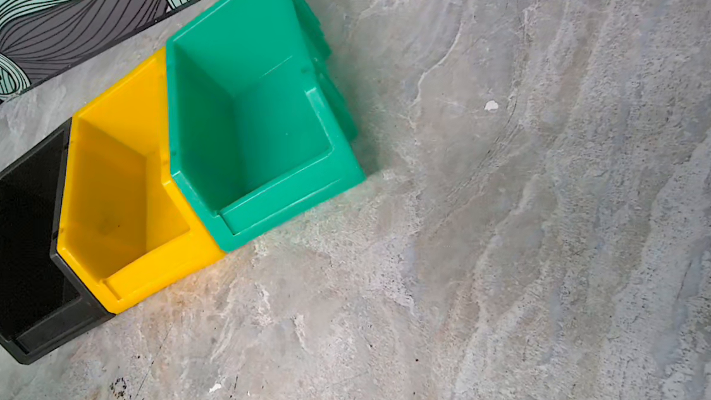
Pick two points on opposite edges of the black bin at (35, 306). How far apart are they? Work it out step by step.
True size ≈ 18.7 cm
Edge pixels: (9, 166), (50, 351)
Size in pixels = √((50 - 9)² + (351 - 166)²) = 189 px
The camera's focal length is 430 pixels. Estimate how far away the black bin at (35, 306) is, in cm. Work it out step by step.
Depth = focal length · true size / size in pixels = 430 · 18.7 / 189 = 42.5 cm
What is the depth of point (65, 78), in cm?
64.4
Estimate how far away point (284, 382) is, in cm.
29.0
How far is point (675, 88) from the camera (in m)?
0.239
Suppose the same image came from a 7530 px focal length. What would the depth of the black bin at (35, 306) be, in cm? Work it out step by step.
Depth = focal length · true size / size in pixels = 7530 · 18.7 / 189 = 745.0 cm
